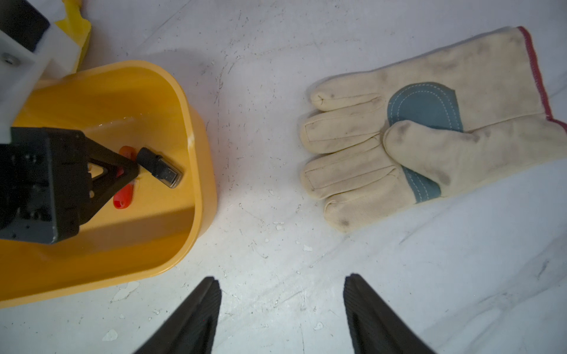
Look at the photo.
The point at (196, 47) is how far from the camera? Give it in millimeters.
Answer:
It's 234 mm away.
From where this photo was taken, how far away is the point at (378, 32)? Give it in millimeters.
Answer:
Roughly 219 mm.
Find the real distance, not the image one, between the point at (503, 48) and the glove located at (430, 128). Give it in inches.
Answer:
Just about 4.4 in.
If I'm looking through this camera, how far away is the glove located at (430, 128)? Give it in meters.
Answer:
0.190 m from the camera.
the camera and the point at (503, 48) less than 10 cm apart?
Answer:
No
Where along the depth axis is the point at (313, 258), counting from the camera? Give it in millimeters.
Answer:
I'd say 209 mm.
